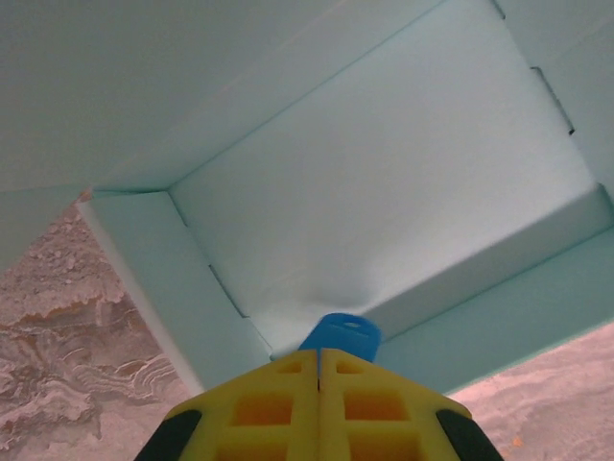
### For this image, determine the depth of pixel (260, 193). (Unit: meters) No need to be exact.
0.15 m

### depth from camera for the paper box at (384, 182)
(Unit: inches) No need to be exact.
6 in

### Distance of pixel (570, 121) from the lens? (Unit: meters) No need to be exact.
0.13 m

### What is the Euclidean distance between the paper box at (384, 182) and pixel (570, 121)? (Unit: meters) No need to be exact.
0.07 m

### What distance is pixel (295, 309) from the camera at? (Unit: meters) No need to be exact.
0.16 m

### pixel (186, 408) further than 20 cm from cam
no

